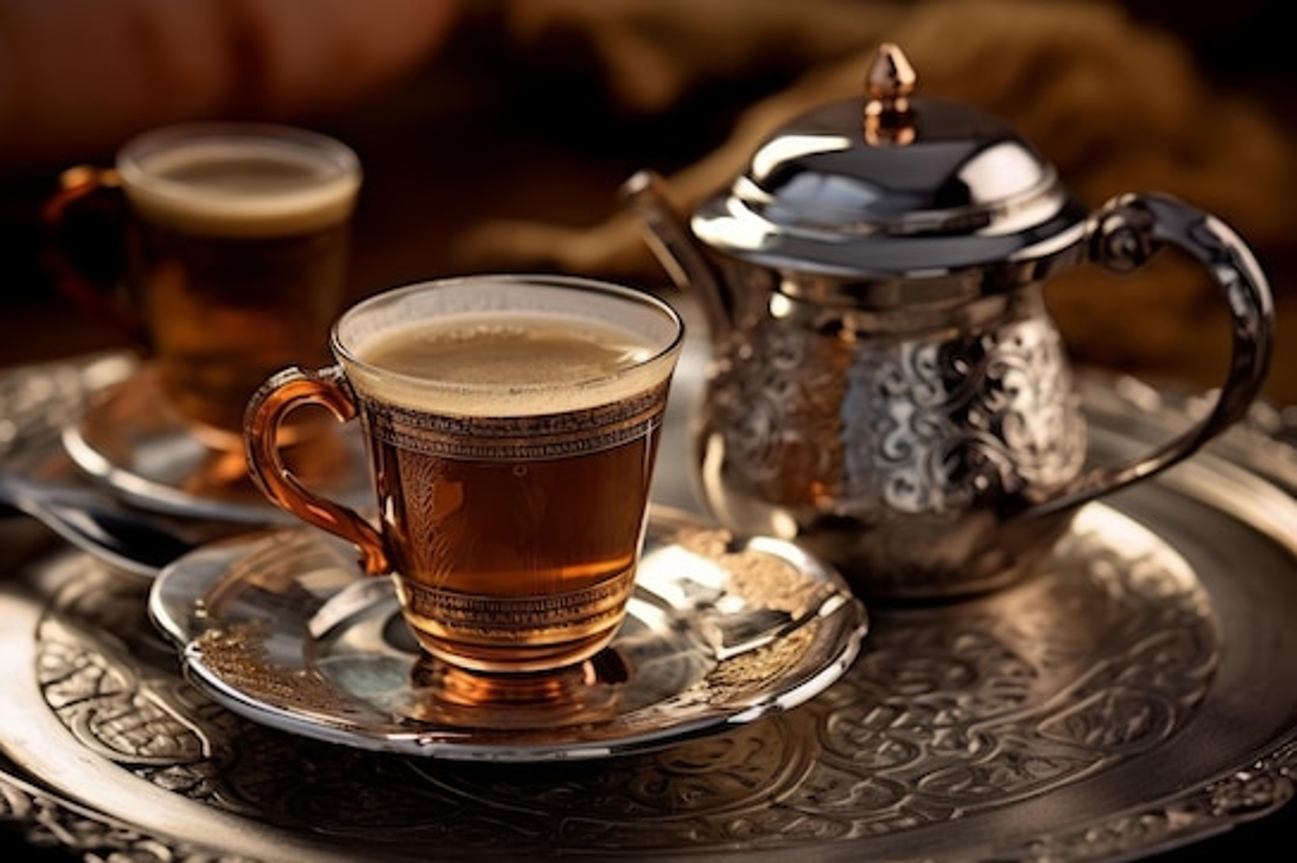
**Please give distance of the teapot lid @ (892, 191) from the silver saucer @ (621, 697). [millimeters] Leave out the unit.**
108

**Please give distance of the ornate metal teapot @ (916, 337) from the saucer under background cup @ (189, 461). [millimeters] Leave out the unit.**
169

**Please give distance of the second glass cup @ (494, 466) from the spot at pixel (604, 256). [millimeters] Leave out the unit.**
309

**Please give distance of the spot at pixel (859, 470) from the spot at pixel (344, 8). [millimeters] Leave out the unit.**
342

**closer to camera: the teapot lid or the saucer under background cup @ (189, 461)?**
teapot lid

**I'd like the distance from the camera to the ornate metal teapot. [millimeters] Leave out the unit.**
667

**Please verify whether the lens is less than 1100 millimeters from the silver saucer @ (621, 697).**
Yes.

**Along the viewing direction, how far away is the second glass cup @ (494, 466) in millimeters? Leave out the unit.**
607

